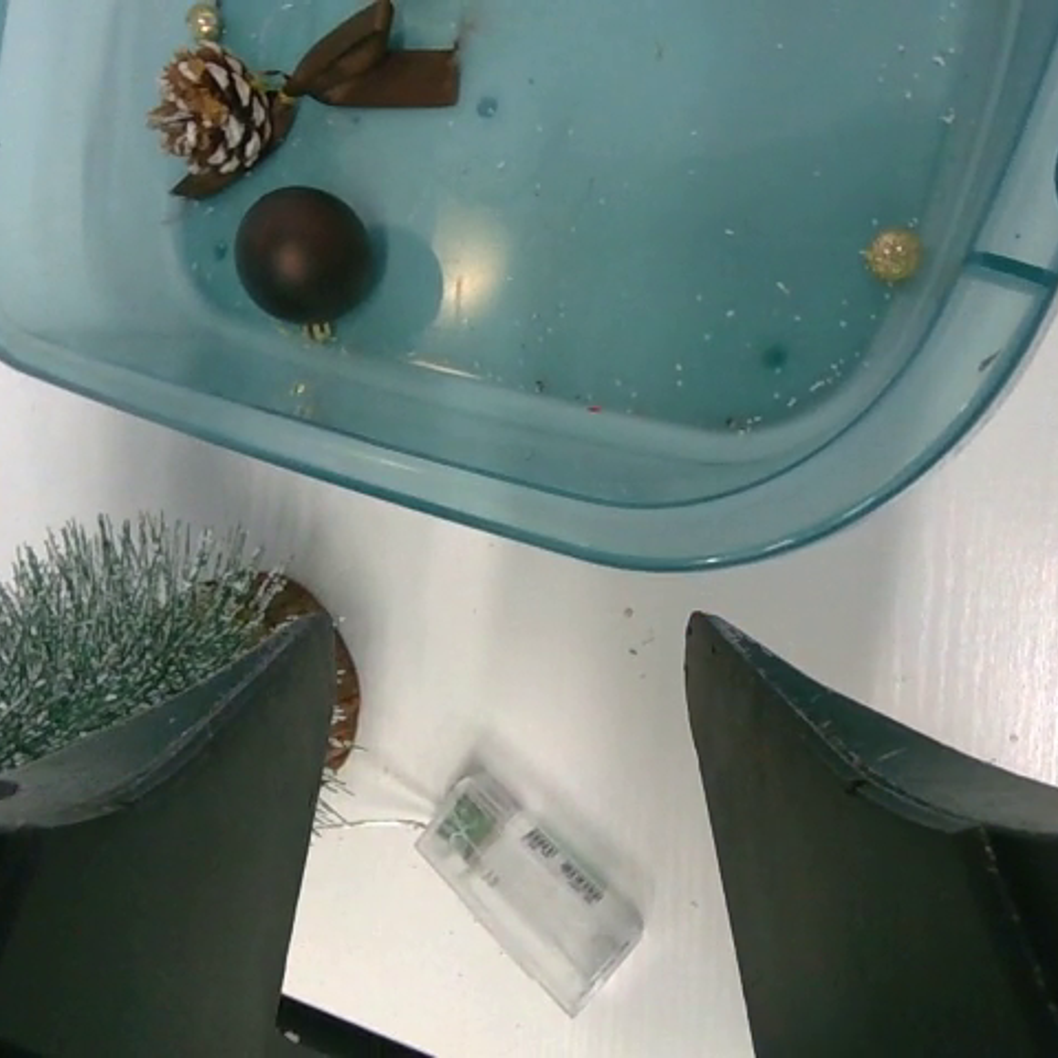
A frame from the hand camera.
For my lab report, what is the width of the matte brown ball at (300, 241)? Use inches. To fit around the matte brown ball at (300, 241), the fingers should spread 1.8 in.
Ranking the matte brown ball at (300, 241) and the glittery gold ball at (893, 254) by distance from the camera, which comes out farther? Between the glittery gold ball at (893, 254) and the matte brown ball at (300, 241), the one that lies farther from the camera is the matte brown ball.
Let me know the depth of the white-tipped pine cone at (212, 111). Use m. The white-tipped pine cone at (212, 111) has a depth from the camera of 0.310 m.
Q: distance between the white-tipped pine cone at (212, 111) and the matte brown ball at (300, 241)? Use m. The matte brown ball at (300, 241) lies at a distance from the white-tipped pine cone at (212, 111) of about 0.074 m.
